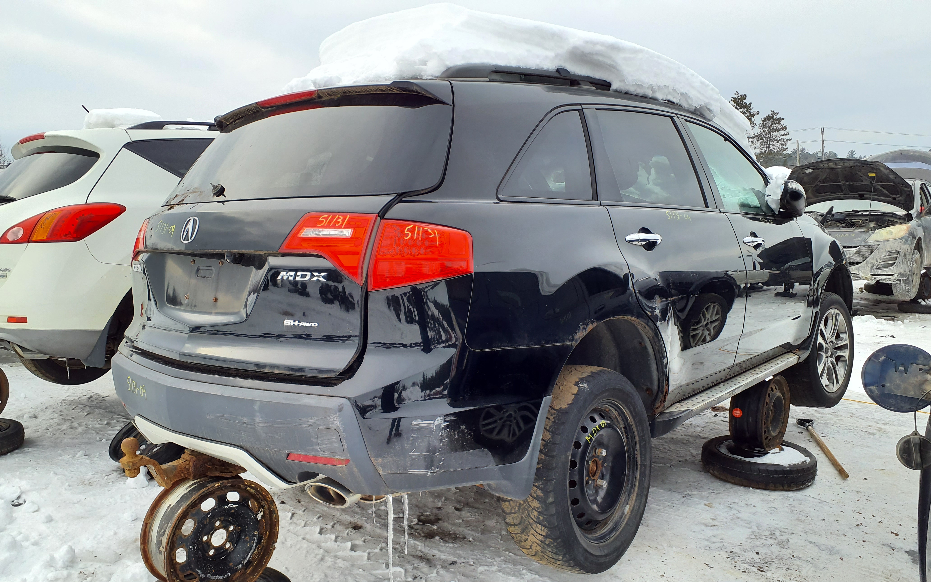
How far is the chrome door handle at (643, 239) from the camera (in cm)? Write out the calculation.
Edges: (624, 237), (660, 242)
True span ~ 12.9 cm
Span in the image = sqrt((660 - 624)**2 + (242 - 237)**2) = 36 px
Focal length ~ 680 px
Distance from the camera = focal length * true span / span in the image = 680 * 12.9 / 36 = 243.7 cm
